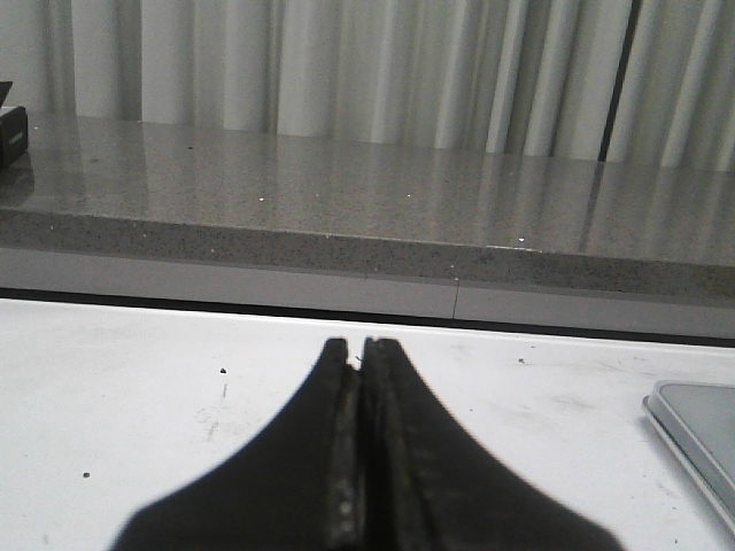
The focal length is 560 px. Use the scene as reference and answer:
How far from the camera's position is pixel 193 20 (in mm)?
1062

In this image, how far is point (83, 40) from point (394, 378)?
1.164 m

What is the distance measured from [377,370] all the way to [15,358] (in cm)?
48.5

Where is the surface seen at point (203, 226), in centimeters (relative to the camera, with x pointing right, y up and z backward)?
(-16.5, 2.3, -56.6)

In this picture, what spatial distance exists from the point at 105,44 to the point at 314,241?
758 mm

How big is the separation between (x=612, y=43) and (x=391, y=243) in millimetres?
752

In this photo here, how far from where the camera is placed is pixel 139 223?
564 millimetres

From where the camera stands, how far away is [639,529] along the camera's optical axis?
358 mm

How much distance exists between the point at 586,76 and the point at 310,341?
0.849 m

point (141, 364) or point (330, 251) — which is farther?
point (330, 251)

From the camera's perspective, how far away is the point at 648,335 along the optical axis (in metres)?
0.628

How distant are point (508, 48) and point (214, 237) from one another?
0.668m

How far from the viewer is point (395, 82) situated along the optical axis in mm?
1079

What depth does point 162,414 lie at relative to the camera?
0.427m

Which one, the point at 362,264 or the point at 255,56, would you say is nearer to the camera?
the point at 362,264

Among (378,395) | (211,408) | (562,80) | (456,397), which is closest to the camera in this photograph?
(378,395)

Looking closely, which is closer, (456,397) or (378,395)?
(378,395)

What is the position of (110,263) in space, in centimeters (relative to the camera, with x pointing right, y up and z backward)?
(-26.5, -1.4, -58.3)

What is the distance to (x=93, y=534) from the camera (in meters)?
0.320

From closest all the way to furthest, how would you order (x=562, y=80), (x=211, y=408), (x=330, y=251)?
(x=211, y=408)
(x=330, y=251)
(x=562, y=80)

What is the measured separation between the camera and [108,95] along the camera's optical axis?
1094 mm

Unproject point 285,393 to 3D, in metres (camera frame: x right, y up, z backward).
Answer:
(-0.069, -0.119, -0.467)

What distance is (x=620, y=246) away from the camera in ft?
2.000
